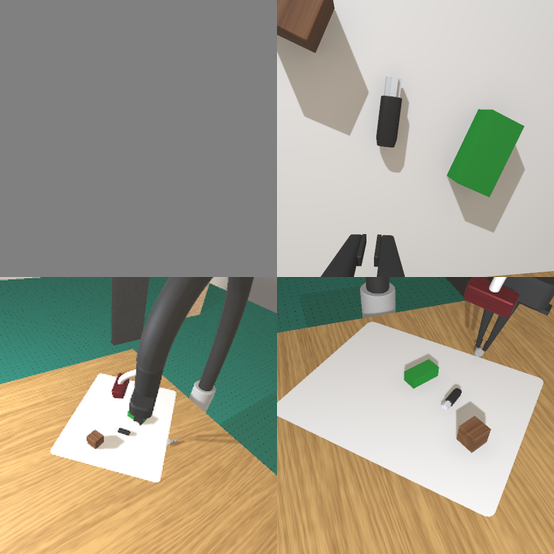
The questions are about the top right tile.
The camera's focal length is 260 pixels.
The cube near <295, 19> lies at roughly 14.7 cm from the camera.
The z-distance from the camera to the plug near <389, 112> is 18.9 cm.
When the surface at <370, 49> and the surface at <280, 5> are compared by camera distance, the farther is the surface at <370, 49>.
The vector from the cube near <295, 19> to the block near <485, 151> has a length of 15.9 cm.
